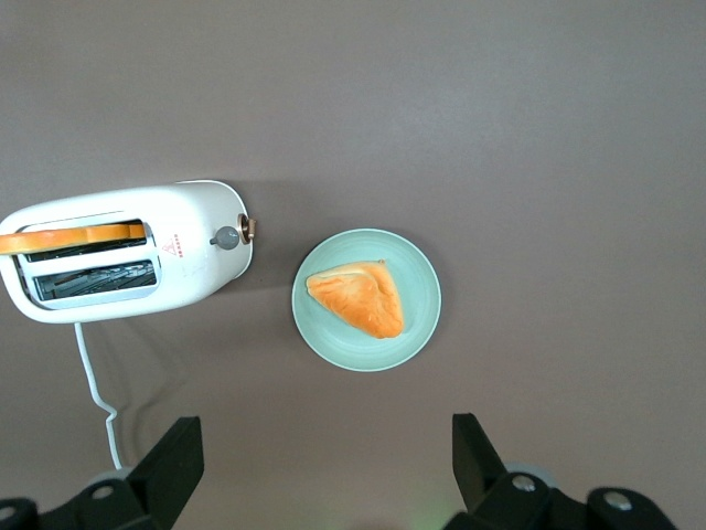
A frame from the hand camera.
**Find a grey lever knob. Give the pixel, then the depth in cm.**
(226, 235), 43 centimeters

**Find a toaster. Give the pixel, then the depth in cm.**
(198, 265), 42 centimeters

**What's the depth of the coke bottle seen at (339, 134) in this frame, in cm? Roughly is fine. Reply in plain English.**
The camera can't see the coke bottle from here.

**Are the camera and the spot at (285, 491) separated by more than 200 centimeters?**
No

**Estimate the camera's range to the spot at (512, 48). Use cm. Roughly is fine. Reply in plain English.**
Along the camera's viewing axis, the spot at (512, 48) is 52 centimeters out.

